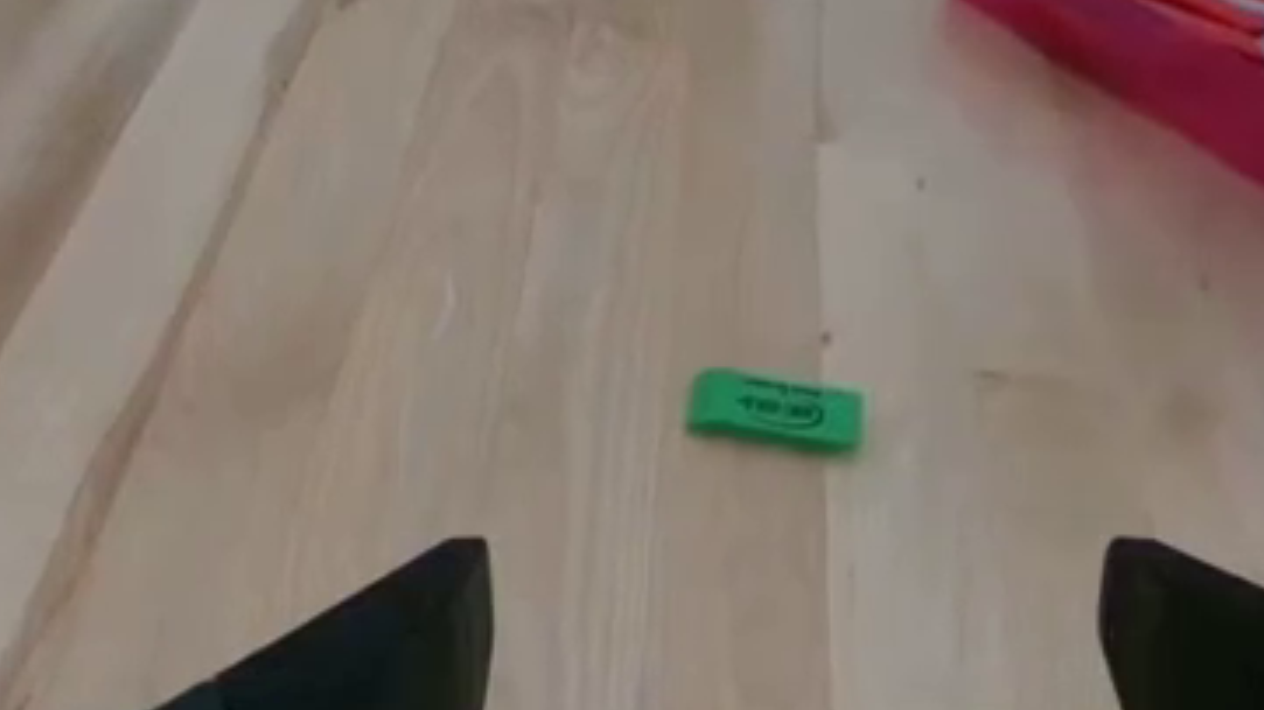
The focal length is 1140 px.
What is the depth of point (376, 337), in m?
0.332
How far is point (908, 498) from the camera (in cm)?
31.6
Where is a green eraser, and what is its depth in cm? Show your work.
Position in the image: (744, 403)
Edges: (690, 397), (863, 425)
Size in the image = sqrt((863 - 690)^2 + (425 - 397)^2) = 175 px
Real size: about 5.0 cm
Distance from the camera = focal length * real size / size in the image = 1140 * 5.0 / 175 = 32.6 cm
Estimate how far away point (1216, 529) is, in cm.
32.0
